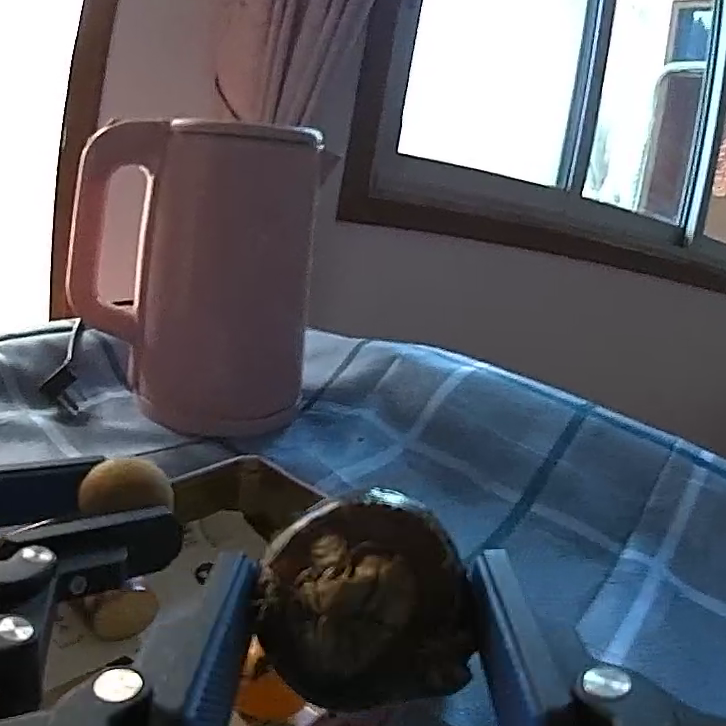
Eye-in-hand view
1. Which edge should a side-to-side scan start from, left or right, if the brown fruit at x=124, y=488 is meant to come after the dark wrinkled fruit at x=367, y=615?
Right.
2. In a copy of this image mirrored left-to-right, is the dark wrinkled fruit at x=367, y=615 to the left or right of the brown fruit at x=124, y=488?
Left.
3. Suppose one were moved onto the camera's line of sight to the other, both keeping their distances. Which of the brown fruit at x=124, y=488 or the dark wrinkled fruit at x=367, y=615 would be blocked?
The brown fruit.
